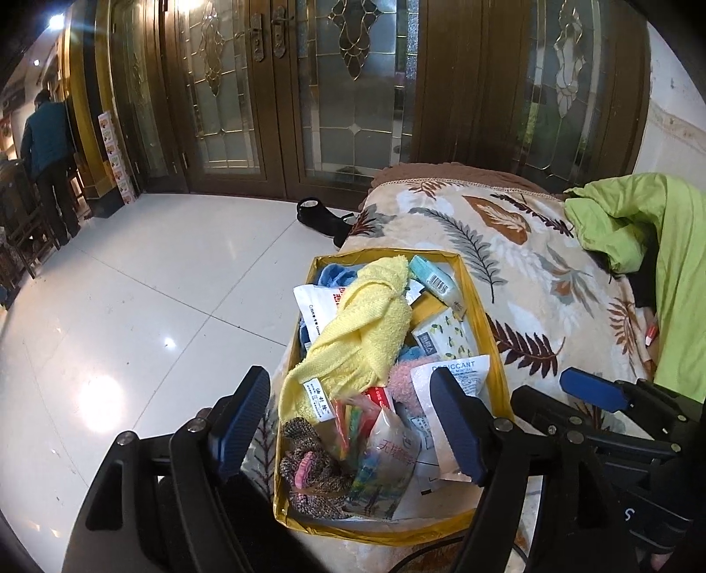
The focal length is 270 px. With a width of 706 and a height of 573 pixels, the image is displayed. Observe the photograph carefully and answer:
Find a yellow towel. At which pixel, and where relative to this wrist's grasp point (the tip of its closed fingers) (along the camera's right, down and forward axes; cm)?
(366, 326), offset (1.2, -1.3, 7.5)

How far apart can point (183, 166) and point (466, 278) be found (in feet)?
6.349

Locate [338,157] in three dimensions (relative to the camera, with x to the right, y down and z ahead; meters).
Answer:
(-0.056, -0.654, 1.136)

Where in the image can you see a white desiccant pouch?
[459, 375]

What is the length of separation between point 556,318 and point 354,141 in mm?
1079

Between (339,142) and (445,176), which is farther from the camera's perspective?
(339,142)

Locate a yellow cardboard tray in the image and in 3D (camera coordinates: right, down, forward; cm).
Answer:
(485, 326), at (13.4, 2.8, 24.5)

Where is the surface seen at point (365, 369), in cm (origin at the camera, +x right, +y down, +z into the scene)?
(1.2, 5.5, 20.4)

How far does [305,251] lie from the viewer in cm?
106.9

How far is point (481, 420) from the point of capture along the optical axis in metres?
0.070

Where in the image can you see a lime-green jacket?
(681, 250)

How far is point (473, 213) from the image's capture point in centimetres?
46.1

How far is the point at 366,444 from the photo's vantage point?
174 mm

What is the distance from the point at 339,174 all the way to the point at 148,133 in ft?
5.228

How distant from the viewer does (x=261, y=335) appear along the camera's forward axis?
79.5 cm

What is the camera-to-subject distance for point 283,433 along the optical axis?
0.185 meters

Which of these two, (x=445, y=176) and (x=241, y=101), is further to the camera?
(x=241, y=101)

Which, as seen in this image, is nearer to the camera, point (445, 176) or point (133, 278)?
point (445, 176)

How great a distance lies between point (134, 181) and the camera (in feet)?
5.321

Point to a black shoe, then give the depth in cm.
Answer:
(322,216), 110.7 cm

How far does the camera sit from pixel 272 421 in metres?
0.239

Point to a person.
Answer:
(48,159)

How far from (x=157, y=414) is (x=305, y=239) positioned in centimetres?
87.6
